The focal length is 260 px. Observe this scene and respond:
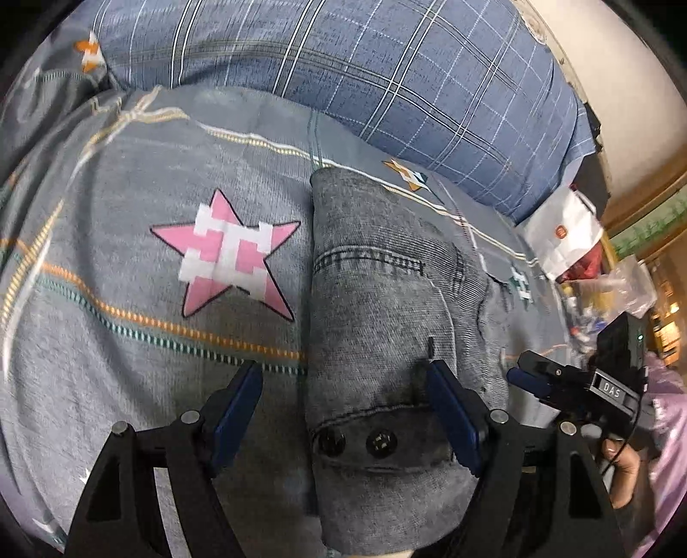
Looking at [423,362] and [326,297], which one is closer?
[423,362]

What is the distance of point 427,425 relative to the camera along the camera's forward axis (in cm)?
11.0

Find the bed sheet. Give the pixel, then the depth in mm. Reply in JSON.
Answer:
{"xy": [129, 343], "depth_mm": 112}

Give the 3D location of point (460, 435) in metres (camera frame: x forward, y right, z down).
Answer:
(0.075, 0.041, 0.049)

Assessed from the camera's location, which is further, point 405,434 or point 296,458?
point 296,458

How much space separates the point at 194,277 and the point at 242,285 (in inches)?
1.29

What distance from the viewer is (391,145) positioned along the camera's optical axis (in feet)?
1.378

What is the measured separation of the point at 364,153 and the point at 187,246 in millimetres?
278

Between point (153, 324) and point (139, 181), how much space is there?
0.124 m

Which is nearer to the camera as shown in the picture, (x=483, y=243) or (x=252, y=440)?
(x=252, y=440)

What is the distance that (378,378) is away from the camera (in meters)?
0.124

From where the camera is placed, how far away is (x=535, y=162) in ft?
1.543

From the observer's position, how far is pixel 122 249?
12.9 cm

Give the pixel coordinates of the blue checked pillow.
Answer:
[343,64]

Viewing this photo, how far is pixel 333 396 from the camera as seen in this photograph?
0.124 m

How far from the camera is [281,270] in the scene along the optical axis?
184 mm

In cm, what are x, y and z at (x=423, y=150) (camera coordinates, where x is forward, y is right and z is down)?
(43.1, 15.4, -27.5)

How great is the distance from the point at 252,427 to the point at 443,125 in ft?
1.694

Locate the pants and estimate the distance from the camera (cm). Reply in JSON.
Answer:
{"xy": [378, 309], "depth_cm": 13.8}

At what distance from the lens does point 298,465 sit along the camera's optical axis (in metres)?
0.130
